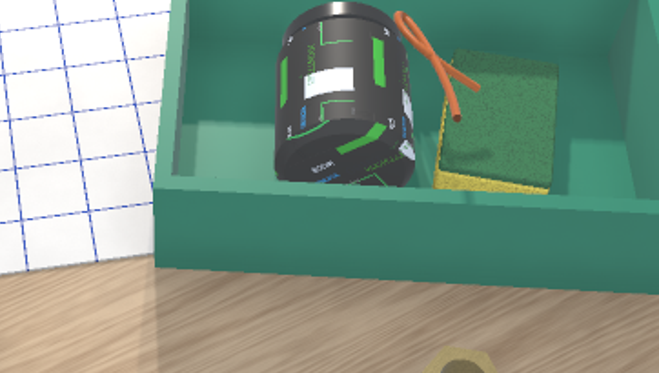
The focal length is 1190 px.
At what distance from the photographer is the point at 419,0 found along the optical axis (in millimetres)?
797

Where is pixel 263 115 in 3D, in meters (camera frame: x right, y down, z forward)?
(-0.043, -0.046, 0.778)

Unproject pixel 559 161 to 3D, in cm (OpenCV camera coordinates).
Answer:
(14.2, -1.5, 77.8)

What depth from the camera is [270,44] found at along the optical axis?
819mm

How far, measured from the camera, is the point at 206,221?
66.3 cm

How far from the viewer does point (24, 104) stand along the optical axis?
0.77 m

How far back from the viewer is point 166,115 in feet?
2.21

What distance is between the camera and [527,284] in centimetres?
71.5

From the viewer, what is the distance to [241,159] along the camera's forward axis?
75.3 cm

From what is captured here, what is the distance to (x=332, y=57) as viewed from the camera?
0.70 meters

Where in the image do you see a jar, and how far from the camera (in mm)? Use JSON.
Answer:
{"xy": [343, 99], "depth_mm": 682}

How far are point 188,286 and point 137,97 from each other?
15.3cm
